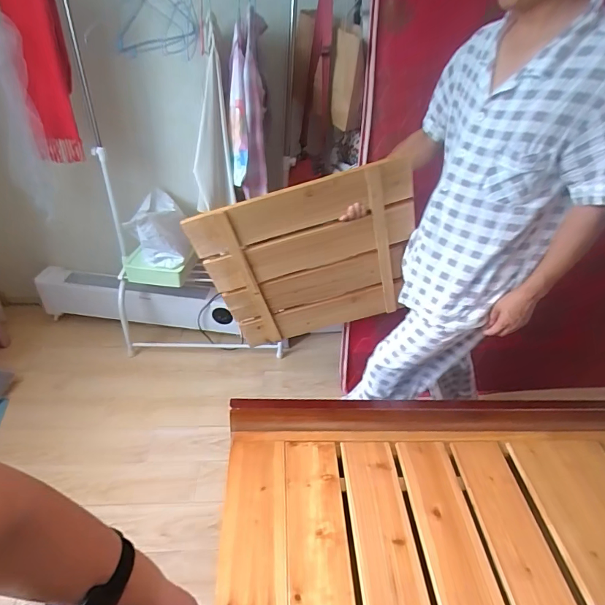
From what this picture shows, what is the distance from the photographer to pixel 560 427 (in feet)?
3.82

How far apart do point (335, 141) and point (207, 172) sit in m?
0.55

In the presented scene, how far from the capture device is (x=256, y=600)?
2.594ft

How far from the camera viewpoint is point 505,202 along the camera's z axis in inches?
35.36

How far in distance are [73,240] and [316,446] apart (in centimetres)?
130.6

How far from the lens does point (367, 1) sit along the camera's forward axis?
128.8 centimetres

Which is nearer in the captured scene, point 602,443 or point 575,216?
point 575,216

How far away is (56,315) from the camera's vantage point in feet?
6.26

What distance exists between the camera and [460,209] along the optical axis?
96.5 centimetres

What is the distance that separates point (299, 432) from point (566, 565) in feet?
2.18

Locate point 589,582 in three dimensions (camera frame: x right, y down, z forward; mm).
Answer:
(614, 600, 872)

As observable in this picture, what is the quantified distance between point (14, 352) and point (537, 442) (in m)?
2.11

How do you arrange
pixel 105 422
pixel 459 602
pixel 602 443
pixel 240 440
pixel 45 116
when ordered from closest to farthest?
pixel 459 602
pixel 240 440
pixel 602 443
pixel 45 116
pixel 105 422

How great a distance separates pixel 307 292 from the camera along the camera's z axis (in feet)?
4.42

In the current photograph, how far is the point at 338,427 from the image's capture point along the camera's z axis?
110.3 centimetres

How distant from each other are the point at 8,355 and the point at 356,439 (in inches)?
65.67

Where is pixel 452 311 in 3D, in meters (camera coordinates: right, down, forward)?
(0.381, 0.023, 1.033)

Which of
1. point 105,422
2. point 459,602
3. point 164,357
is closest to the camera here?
point 459,602

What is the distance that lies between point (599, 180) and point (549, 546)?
804 mm

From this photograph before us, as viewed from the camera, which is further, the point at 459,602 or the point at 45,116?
the point at 45,116

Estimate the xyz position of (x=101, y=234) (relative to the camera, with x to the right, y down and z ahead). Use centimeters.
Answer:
(-78.8, -26.8, 159.9)

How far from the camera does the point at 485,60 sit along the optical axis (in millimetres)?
917

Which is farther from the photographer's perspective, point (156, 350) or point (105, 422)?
point (156, 350)
